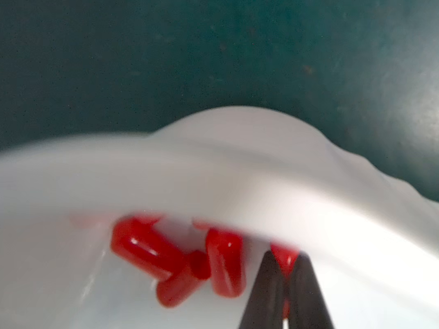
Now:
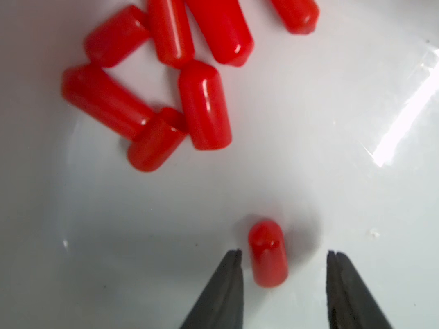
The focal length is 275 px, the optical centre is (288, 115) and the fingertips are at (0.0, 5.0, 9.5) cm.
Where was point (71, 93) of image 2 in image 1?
[119, 246]
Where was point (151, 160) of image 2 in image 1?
[174, 298]
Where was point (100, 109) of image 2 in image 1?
[141, 259]
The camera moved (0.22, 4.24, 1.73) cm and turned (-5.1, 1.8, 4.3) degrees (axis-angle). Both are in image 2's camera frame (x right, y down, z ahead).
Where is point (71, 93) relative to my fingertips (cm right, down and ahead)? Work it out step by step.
In image 1: (119, 246)
Lens distortion: small
With the camera's turn undone = (119, 246) rotated by (5.1, -1.8, -4.3) degrees = (123, 231)
Parallax in y = 231 - 93 = 138 px
Pixels from centre = 231 - 115 = 116 px
Depth = (focal length × move down - pixels from centre × move ahead) / parallax = (275 × 4.24 - 116 × 1.73) / 138 = (1166 - 200.68) / 138 = 965.32 / 138 = 7.0 cm
Right of the camera = (x - centre x) × depth / focal length = (71 - 288) × 7.0 / 275 = -5.5 cm
Down from the camera = (y - centre y) × depth / focal length = (93 - 115) × 7.0 / 275 = -0.6 cm
Offset = (right, down, depth) - fingertips = (-5.5, -0.6, 7.0) - (0.0, 5.0, 9.5) = (-5.5, -5.6, -2.5) cm
Between the fingers? no
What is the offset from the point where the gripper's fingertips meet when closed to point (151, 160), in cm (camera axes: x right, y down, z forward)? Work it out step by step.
In image 1: (174, 298)
Lens distortion: small
With the camera's turn undone = (174, 298) rotated by (5.1, -1.8, -4.3) degrees = (183, 274)
Parallax in y = 274 - 160 = 114 px
Pixels from centre = 274 - 115 = 159 px
Depth = (focal length × move down - pixels from centre × move ahead) / parallax = (275 × 4.24 - 159 × 1.73) / 114 = (1166 - 275.07) / 114 = 890.93 / 114 = 7.8 cm
Right of the camera = (x - centre x) × depth / focal length = (151 - 288) × 7.8 / 275 = -3.9 cm
Down from the camera = (y - centre y) × depth / focal length = (160 - 115) × 7.8 / 275 = 1.3 cm
Offset = (right, down, depth) - fingertips = (-3.9, 1.3, 7.8) - (0.0, 5.0, 9.5) = (-3.9, -3.7, -1.7) cm
Between the fingers? no
